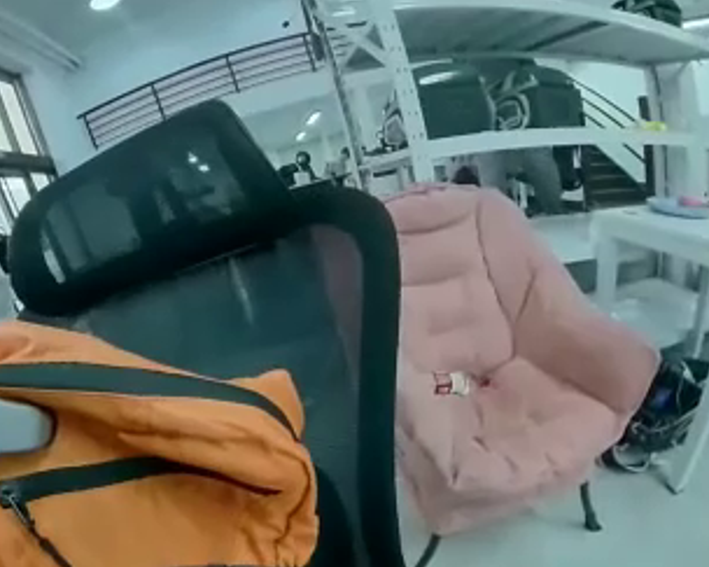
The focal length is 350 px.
- Any idea how far the spot at pixel <22, 190> is from the chair @ <227, 267>? Tell me briefly.
- It's about 554.3 cm.
- In terms of distance from the camera, does the pink armchair @ <509, 372> exceed the bag @ <122, 451>? Yes or no?
- yes
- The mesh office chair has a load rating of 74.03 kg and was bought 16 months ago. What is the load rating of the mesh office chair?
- 74.03 kg
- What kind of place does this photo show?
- It shows a bright indoor workspace with white walls, metal shelving and a railed upper level.
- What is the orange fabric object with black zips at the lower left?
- A bag
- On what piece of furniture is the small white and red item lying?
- Armchair
- Camera-to-chair @ <227, 267> range? Tell me briefly.
- Maybe 39.5 cm.
